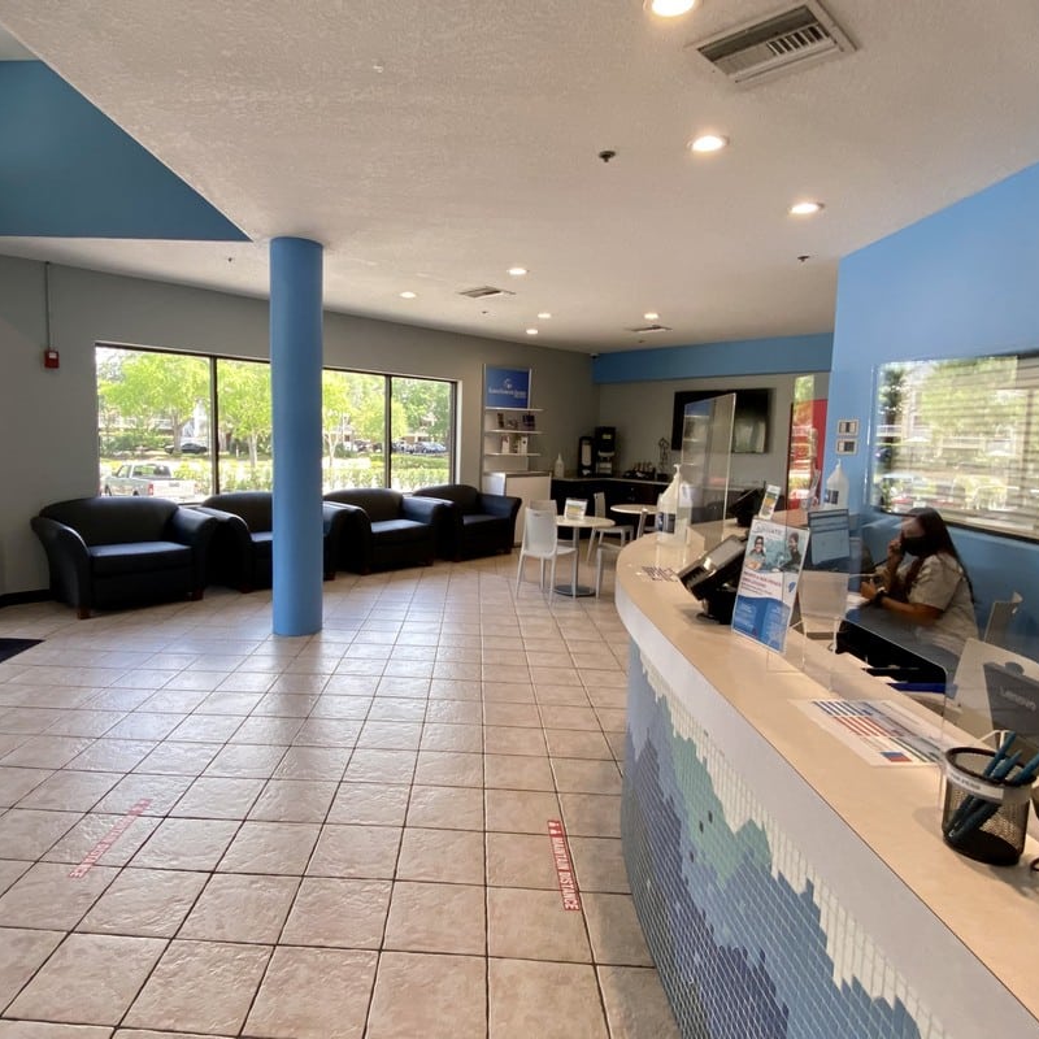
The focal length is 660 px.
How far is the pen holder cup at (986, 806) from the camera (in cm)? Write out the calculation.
Opposite edges: (986, 746), (986, 864)
True size: about 16.0 cm
Apparent size = 864 - 746 = 118 px
Distance = focal length * true size / apparent size = 660 * 16.0 / 118 = 89.5 cm
